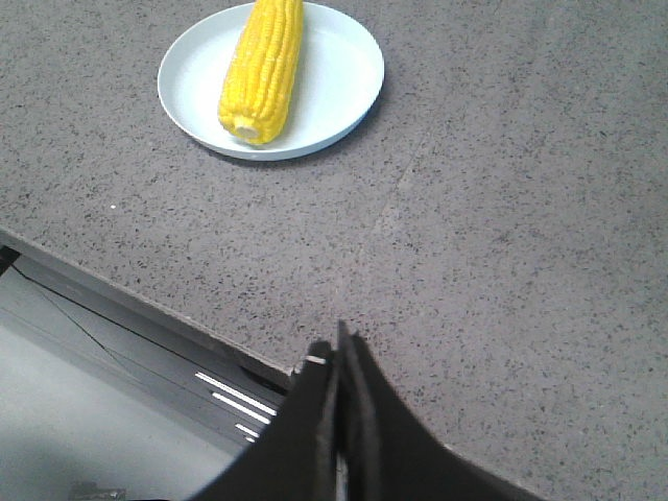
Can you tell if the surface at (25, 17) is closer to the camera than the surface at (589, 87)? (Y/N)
N
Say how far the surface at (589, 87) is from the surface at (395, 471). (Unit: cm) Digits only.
44.4
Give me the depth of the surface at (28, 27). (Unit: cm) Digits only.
48.9
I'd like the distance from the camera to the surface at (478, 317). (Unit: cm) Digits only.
32.0
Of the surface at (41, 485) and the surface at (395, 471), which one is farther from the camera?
surface at (41, 485)
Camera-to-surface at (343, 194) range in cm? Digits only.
37.5
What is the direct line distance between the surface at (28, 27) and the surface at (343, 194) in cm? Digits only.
35.8
